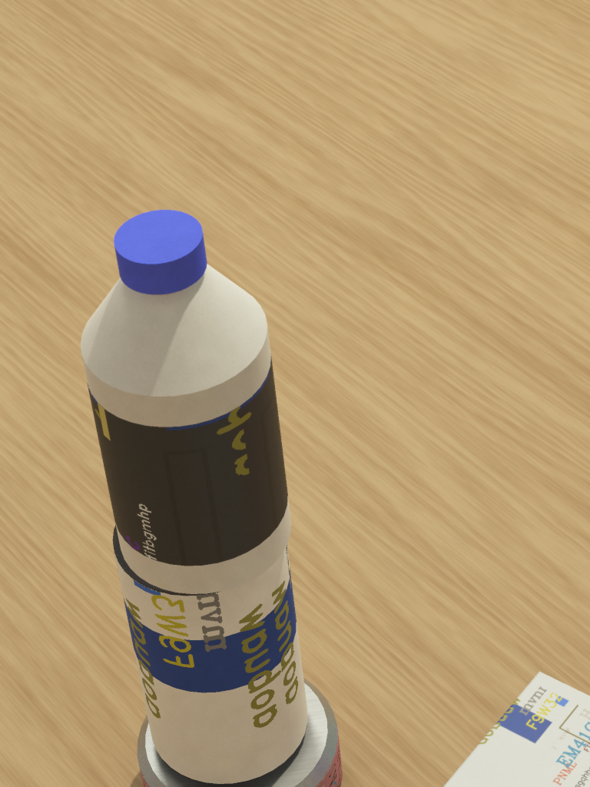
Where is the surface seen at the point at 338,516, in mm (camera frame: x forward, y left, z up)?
(1001, -21, -60)

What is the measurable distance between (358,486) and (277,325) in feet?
0.445

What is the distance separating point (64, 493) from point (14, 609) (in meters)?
0.079

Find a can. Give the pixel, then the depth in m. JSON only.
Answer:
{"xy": [219, 673], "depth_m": 0.790}

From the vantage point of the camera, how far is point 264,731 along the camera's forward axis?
2.691 feet

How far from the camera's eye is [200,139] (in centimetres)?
125.6

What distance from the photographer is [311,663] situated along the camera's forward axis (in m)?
0.932

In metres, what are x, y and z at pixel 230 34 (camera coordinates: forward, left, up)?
(1.344, 0.043, 0.235)

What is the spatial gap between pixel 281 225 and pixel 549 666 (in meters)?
0.365

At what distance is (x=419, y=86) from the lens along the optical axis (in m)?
1.280

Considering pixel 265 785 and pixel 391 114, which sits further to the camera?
pixel 391 114

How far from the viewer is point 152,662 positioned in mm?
799

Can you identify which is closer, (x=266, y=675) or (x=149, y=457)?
(x=149, y=457)

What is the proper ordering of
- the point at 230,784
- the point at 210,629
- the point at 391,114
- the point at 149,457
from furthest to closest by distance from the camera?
the point at 391,114, the point at 230,784, the point at 210,629, the point at 149,457

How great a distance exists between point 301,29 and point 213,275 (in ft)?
2.206

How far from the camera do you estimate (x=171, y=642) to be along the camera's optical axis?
0.781 metres

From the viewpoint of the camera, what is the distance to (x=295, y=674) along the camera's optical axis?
0.823m

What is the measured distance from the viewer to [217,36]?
1344 mm
